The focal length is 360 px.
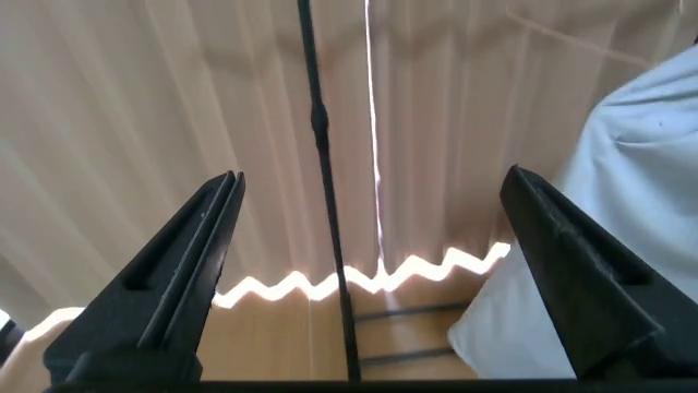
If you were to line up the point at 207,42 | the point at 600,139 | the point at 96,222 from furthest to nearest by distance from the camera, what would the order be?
the point at 96,222
the point at 207,42
the point at 600,139

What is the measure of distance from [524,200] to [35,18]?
107.4cm

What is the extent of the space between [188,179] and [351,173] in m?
0.500

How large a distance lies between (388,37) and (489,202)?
662mm

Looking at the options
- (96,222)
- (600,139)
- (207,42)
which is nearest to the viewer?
(600,139)

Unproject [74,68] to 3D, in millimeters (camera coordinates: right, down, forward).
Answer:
(-657, -311, 847)

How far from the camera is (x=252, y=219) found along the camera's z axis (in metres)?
1.195

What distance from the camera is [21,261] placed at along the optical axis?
4.041 ft

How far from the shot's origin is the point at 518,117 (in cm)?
103.5

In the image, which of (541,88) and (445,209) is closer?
(541,88)

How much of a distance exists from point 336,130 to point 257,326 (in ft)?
2.582

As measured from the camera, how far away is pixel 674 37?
93.8 cm

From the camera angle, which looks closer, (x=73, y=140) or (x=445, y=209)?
(x=73, y=140)

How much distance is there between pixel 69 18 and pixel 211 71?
12.04 inches

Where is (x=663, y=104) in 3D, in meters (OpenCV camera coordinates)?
(0.327, -0.097, 0.369)

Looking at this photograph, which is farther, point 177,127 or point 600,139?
point 177,127

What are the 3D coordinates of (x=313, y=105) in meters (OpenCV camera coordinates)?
(-0.067, -0.179, 0.693)

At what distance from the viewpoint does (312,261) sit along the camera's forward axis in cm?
133.9

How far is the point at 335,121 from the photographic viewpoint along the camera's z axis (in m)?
1.019

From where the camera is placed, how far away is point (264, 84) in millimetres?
927

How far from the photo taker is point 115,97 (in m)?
0.896

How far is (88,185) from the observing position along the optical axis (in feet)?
3.427

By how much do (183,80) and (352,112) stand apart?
1.458 ft
